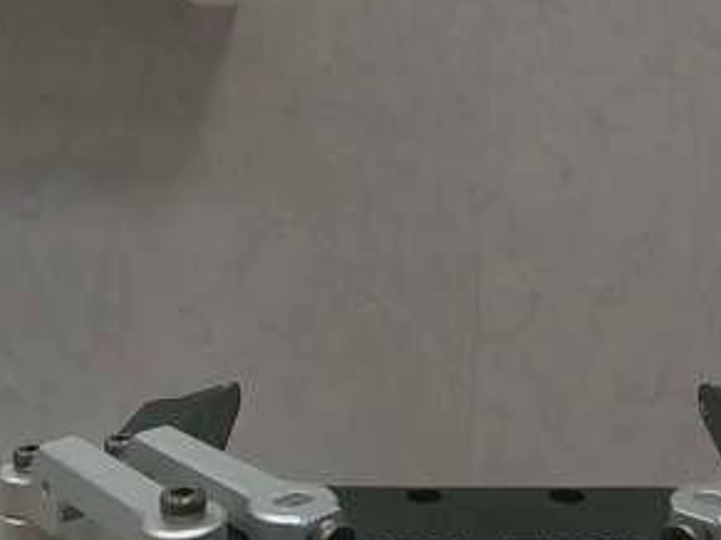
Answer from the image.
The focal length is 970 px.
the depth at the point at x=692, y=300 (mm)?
635
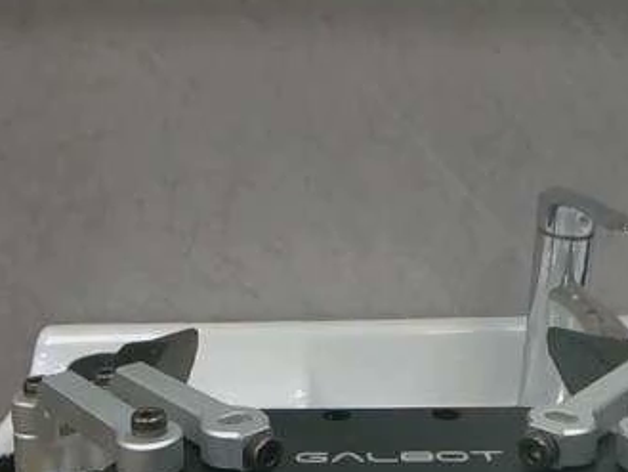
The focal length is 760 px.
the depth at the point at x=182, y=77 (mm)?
559
